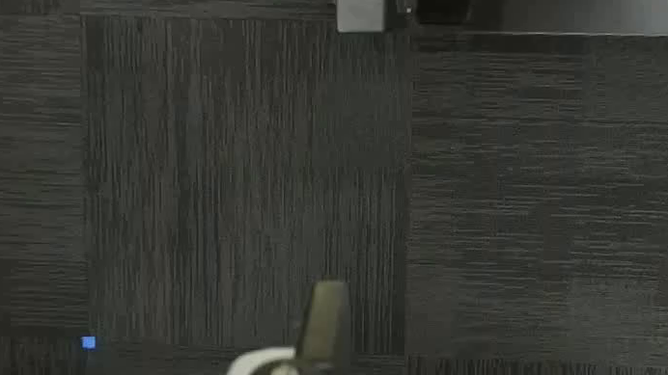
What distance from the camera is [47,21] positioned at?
56.43 inches

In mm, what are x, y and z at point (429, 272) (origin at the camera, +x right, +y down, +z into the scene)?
(185, 165, 1351)

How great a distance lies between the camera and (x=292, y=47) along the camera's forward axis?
4.466 ft

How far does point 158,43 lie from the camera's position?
1.40 metres

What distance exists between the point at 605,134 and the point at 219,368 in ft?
2.88

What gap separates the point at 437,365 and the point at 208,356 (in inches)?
18.05

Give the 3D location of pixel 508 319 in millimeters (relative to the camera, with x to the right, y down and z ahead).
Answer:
(338, 257, 1334)

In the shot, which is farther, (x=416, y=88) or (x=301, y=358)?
(x=416, y=88)

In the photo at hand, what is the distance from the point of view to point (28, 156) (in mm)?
1460

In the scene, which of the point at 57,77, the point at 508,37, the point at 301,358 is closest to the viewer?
the point at 301,358

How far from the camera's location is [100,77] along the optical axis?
142.5 cm

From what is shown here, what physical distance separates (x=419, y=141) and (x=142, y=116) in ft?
1.75

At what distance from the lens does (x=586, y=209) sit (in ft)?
4.26

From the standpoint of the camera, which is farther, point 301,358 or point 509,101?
point 509,101

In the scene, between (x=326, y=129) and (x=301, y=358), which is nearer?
(x=301, y=358)

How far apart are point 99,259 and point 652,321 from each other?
108.5cm

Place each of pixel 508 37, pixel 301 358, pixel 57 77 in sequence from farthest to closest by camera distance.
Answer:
pixel 57 77 → pixel 508 37 → pixel 301 358

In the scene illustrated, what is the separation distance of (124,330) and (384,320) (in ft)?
1.72

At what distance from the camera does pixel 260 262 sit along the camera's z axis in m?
1.40

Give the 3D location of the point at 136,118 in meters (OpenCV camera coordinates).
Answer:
(-0.373, -0.130, 1.419)

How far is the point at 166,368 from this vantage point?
1.44 metres

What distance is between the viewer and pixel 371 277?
136.9 cm

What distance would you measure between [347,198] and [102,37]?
1.808ft
